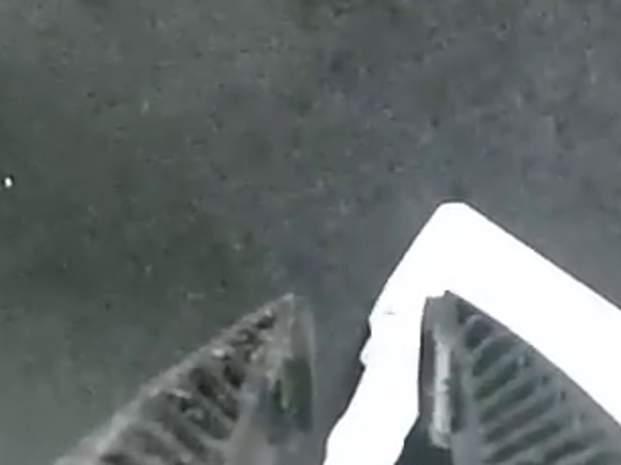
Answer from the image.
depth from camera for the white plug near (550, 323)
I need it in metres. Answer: Around 0.152 metres.
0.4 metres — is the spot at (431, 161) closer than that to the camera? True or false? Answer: True.
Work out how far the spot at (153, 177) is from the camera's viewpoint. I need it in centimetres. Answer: Around 17.5 centimetres.
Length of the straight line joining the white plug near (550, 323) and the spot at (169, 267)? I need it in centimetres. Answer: Around 6.9 centimetres.
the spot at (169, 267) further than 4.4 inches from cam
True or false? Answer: True.
